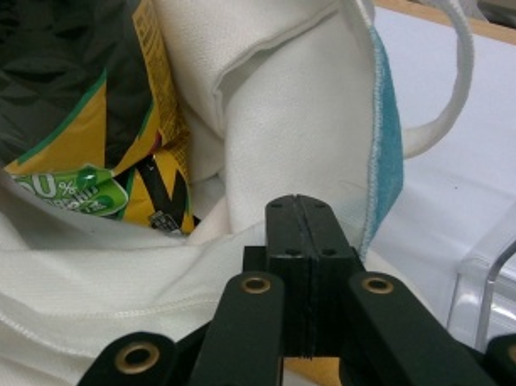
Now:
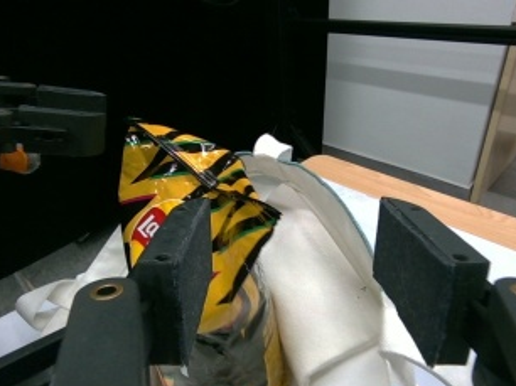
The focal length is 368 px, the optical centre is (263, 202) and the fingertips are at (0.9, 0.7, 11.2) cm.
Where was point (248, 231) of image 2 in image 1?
out of view
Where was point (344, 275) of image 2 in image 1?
out of view
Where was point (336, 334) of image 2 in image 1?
[258, 11]
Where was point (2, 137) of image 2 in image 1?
out of view
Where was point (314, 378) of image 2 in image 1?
[232, 86]
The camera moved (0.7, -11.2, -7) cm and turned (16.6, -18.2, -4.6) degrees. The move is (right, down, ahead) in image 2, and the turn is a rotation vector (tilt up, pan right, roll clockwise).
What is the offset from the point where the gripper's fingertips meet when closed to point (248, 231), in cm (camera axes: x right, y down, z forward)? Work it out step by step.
Same point in image 1: out of view, so can't triangulate
Estimated depth ~ 17.6 cm
Right of the camera = (x - centre x) * depth / focal length = (248 - 263) * 17.6 / 368 = -0.7 cm
Down from the camera = (y - centre y) * depth / focal length = (231 - 202) * 17.6 / 368 = 1.4 cm
From the fingertips = (right, down, depth) - fingertips = (-0.7, 1.4, 17.6) - (0.9, 0.7, 11.2) = (-1.6, 0.7, 6.4) cm
Is that point where the fingertips would close? no
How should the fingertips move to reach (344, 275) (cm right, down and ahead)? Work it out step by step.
Same point in image 1: out of view, so can't triangulate
Estimated depth ~ 23.7 cm
Right of the camera = (x - centre x) * depth / focal length = (344 - 263) * 23.7 / 368 = 5.2 cm
Down from the camera = (y - centre y) * depth / focal length = (275 - 202) * 23.7 / 368 = 4.7 cm
From the fingertips = (right, down, depth) - fingertips = (5.2, 4.7, 23.7) - (0.9, 0.7, 11.2) = (4.3, 4.0, 12.5) cm
Is that point where the fingertips would close? no
